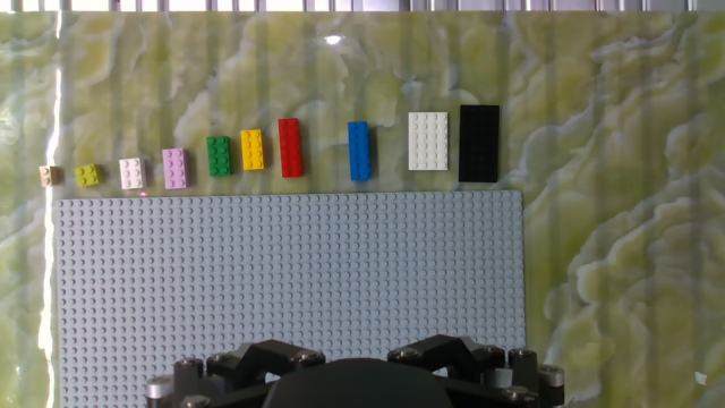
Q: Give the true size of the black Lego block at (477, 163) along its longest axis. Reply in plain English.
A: In real life, the black Lego block at (477, 163) is about 0.063 metres long.
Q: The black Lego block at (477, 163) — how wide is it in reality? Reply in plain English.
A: To fit around the black Lego block at (477, 163), the fingers should spread 0.032 metres.
